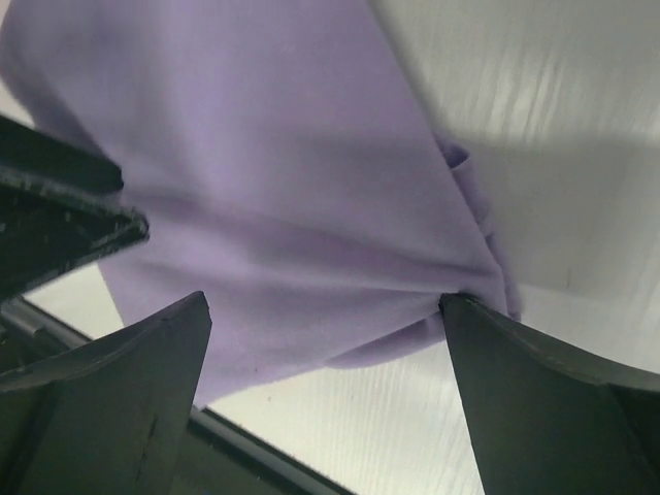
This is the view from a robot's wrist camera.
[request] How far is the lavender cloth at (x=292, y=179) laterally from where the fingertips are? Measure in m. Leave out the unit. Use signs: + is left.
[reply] +0.016
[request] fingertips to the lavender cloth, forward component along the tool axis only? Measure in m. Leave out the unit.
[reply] 0.049
